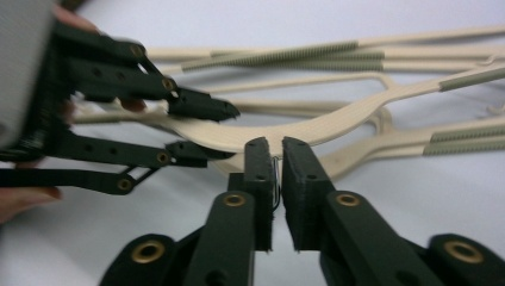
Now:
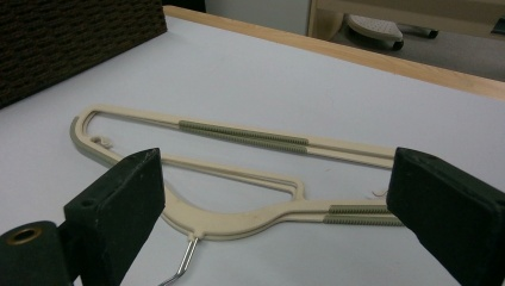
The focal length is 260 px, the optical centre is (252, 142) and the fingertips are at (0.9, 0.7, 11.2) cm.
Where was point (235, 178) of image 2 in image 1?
[297, 114]
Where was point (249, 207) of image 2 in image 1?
[326, 150]
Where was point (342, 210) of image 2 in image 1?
[448, 137]
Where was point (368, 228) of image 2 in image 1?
[485, 155]
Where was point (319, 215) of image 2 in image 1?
[417, 147]
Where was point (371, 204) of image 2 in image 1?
[487, 125]
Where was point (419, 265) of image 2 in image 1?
out of view
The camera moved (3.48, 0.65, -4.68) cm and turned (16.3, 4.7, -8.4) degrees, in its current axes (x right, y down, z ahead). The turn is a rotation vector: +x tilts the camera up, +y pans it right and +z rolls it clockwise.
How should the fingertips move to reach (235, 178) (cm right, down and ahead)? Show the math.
Same point in image 1: (297, 114)
Lens distortion: small
With the camera's turn undone = (297, 114) rotated by (-16.3, -4.7, 8.4) degrees = (274, 194)
Parallax in x = 274 − 235 = 39 px
Pixels from centre = 274 − 252 = 22 px
Depth = (focal length × move right − pixels from centre × move ahead) ÷ parallax = (260 × 3.48 − 22 × (-4.68)) ÷ 39 = (904.8 − (-102.96)) ÷ 39 = 1007.76 ÷ 39 = 25.8 cm
Right of the camera = (x − centre x) × depth ÷ focal length = (235 − 252) × 25.8 ÷ 260 = -1.7 cm
Down from the camera = (y − centre y) × depth ÷ focal length = (178 − 142) × 25.8 ÷ 260 = 3.6 cm
Offset = (right, down, depth) − fingertips = (-1.7, 3.6, 25.8) − (0.9, 0.7, 11.2) = (-2.6, 2.9, 14.6) cm
If I closed now, would that point be between the fingertips? no
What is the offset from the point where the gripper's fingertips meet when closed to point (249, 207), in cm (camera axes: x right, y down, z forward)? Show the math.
Same point in image 1: (326, 150)
Lens distortion: small
With the camera's turn undone = (326, 150) rotated by (-16.3, -4.7, 8.4) degrees = (299, 235)
Parallax in x = 299 − 249 = 50 px
Pixels from centre = 299 − 252 = 47 px
Depth = (focal length × move right − pixels from centre × move ahead) ÷ parallax = (260 × 3.48 − 47 × (-4.68)) ÷ 50 = (904.8 − (-219.96)) ÷ 50 = 1124.76 ÷ 50 = 22.5 cm
Right of the camera = (x − centre x) × depth ÷ focal length = (249 − 252) × 22.5 ÷ 260 = -0.3 cm
Down from the camera = (y − centre y) × depth ÷ focal length = (207 − 142) × 22.5 ÷ 260 = 5.6 cm
Offset = (right, down, depth) − fingertips = (-0.3, 5.6, 22.5) − (0.9, 0.7, 11.2) = (-1.2, 4.9, 11.3) cm
If I closed now, would that point be between the fingertips? no
